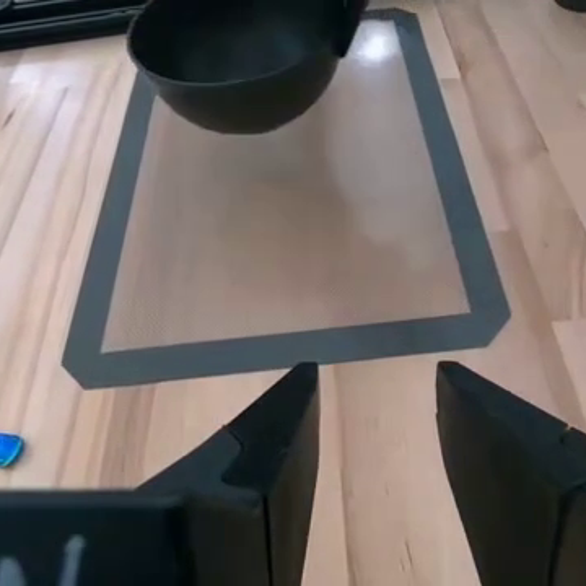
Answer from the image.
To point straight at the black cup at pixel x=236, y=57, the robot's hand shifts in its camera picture up.
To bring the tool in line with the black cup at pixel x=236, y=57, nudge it left.
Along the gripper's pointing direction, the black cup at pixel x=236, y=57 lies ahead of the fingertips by 0.338 m.
